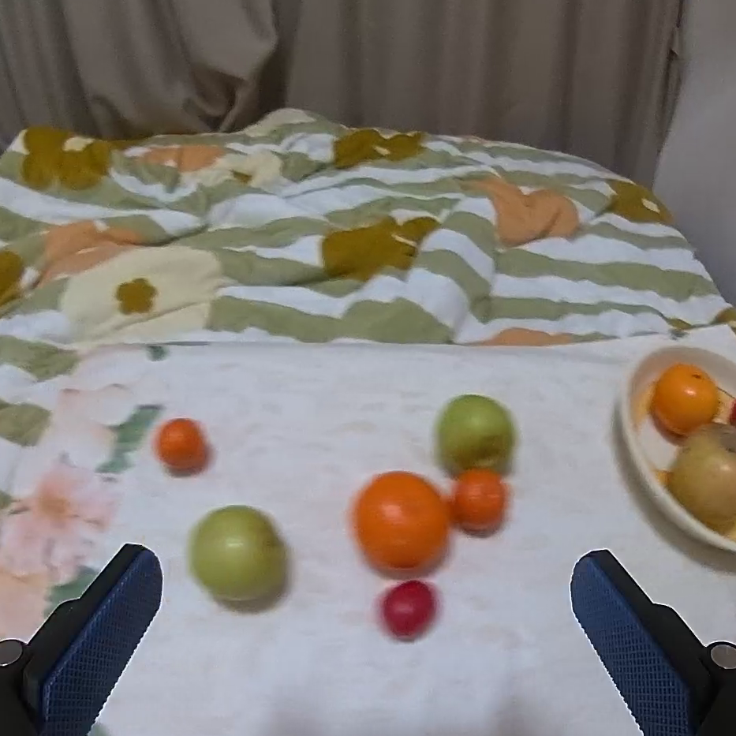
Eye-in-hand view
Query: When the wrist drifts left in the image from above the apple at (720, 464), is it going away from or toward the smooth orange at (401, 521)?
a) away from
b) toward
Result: b
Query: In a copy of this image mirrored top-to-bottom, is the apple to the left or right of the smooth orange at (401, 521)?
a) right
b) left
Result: a
